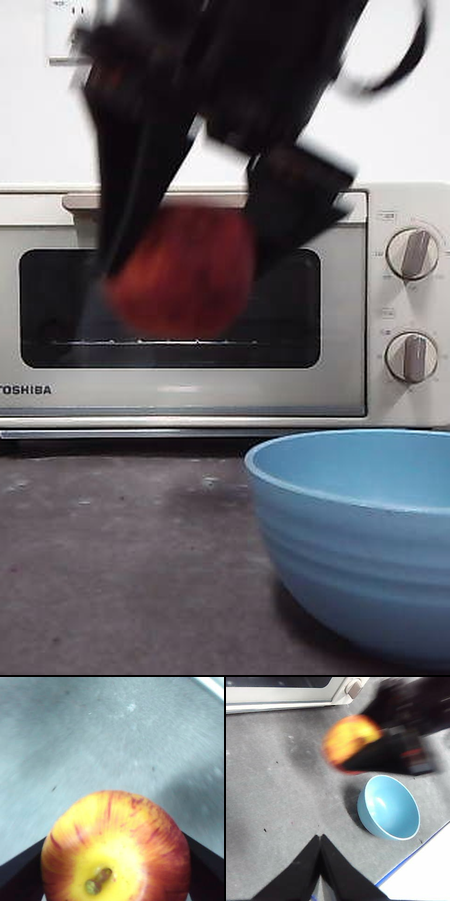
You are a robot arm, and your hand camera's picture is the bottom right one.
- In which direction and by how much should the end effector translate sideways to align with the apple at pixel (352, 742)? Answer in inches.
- 1.3 in right.
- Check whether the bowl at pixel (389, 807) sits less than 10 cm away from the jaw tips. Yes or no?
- No.
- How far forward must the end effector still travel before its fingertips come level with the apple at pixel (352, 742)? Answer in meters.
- 0.131 m.
